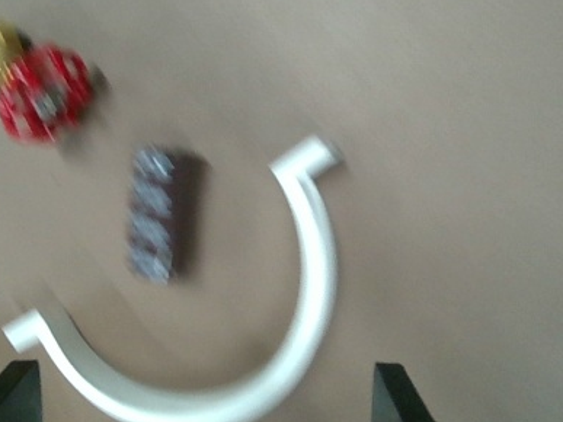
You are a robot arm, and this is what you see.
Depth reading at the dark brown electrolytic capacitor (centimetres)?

26.3 centimetres

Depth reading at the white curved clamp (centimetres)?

27.9 centimetres

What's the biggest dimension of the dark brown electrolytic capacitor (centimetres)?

6.4 centimetres

